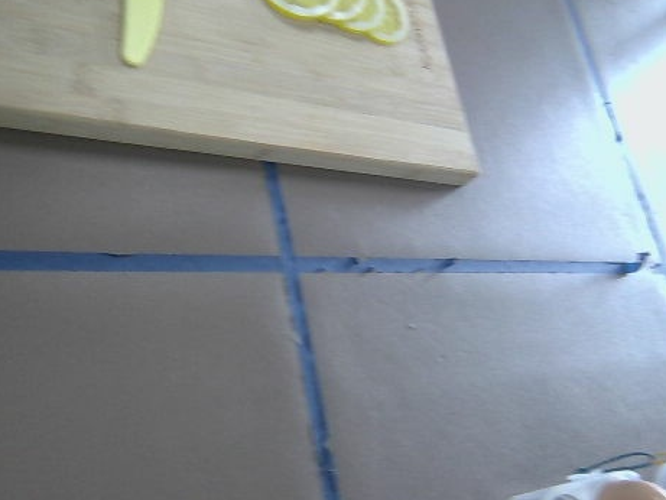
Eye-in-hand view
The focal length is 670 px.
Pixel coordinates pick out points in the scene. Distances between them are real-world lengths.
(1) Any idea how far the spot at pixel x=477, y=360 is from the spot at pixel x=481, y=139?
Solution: About 21.3 cm.
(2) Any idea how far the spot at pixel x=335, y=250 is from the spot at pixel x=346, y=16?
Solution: About 18.5 cm.
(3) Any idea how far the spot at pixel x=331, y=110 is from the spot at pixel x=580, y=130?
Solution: About 33.4 cm.
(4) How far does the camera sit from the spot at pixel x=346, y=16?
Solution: 51.7 cm.
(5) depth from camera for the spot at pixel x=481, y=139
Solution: Approximately 60.4 cm.
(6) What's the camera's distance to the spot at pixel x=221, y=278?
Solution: 40.1 cm, roughly.
